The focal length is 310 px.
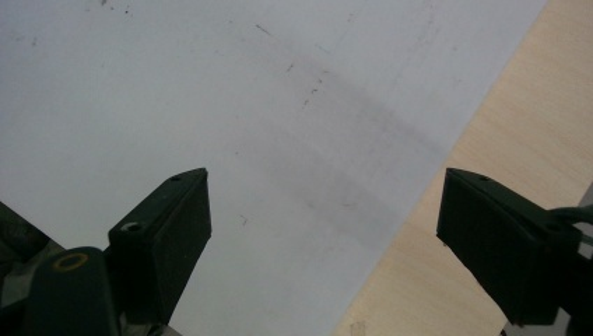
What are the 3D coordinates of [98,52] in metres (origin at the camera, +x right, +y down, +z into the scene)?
(-0.167, -0.097, 0.255)

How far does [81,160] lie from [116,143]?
0.105ft

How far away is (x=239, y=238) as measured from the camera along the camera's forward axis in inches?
9.35

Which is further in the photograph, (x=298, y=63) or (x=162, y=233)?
(x=298, y=63)

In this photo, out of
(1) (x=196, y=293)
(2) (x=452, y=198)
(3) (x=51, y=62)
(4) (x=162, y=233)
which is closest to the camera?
(4) (x=162, y=233)

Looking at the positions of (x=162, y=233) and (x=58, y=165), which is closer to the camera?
(x=162, y=233)

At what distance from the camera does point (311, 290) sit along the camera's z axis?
0.232 m

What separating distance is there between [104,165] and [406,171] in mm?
243

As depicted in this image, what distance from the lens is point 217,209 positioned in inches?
9.45

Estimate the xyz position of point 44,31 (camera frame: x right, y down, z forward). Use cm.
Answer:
(-21.5, -11.6, 25.8)

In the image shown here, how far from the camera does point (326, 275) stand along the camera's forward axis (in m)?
0.233

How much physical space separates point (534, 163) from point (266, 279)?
0.242 m

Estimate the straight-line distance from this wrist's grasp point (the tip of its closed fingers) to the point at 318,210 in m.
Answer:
0.128

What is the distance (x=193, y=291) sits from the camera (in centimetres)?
23.6

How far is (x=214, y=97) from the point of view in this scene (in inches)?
9.75

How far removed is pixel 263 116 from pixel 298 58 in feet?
0.184

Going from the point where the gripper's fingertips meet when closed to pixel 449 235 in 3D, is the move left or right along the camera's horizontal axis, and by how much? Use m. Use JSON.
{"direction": "right", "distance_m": 0.040}

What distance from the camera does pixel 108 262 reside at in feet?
0.214

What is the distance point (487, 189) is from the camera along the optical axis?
8.2cm

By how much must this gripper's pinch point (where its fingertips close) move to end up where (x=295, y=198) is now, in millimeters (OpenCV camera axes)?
(-9, 17, 126)

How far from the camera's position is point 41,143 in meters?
0.250

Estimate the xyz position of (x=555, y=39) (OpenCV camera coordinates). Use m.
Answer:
(0.225, -0.111, 0.262)

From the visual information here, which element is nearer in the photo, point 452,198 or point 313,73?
point 452,198

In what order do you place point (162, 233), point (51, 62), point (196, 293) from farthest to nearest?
point (51, 62) > point (196, 293) > point (162, 233)

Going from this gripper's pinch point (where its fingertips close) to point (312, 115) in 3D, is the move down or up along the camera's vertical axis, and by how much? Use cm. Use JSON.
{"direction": "up", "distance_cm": 4.8}

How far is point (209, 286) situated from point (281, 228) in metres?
0.072

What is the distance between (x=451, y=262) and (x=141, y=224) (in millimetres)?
254
